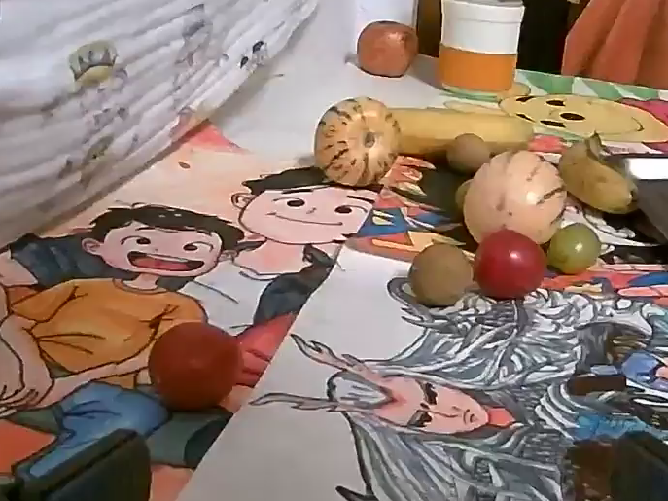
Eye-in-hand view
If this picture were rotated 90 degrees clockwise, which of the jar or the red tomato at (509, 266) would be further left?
the red tomato
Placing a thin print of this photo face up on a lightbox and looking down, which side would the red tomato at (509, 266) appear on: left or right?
right
